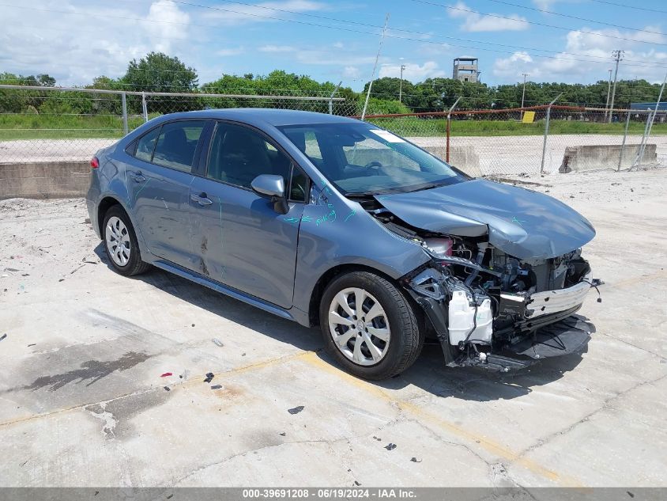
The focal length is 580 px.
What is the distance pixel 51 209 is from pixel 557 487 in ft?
27.8

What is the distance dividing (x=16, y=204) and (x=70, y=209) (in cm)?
94

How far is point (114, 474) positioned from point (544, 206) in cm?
339

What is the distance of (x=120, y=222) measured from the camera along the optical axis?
5838 mm

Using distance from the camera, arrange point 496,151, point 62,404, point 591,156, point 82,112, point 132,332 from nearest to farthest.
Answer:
point 62,404, point 132,332, point 82,112, point 591,156, point 496,151

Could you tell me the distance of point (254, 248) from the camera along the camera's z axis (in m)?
4.43

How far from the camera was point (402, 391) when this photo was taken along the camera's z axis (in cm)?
392

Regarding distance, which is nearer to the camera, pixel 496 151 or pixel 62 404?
pixel 62 404

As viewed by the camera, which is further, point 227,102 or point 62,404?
point 227,102

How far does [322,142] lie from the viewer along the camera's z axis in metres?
4.64

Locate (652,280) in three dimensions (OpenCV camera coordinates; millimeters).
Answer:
(3458, 326, 6284)

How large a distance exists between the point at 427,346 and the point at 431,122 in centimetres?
1375

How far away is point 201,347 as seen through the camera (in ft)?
14.8

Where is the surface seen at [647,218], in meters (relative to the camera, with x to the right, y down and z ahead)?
(5.21, -0.54, 9.61)

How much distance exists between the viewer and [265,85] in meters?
36.8

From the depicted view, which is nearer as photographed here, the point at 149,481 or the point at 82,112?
the point at 149,481

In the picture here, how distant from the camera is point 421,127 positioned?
1703 cm

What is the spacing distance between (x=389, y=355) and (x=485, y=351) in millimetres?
616

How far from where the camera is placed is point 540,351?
386 cm

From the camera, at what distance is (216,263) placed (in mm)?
4788

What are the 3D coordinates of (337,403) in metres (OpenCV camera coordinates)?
(0.03, 0.99, 3.75)

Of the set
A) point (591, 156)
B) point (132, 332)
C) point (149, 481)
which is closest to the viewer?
point (149, 481)

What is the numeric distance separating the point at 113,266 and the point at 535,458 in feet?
15.6
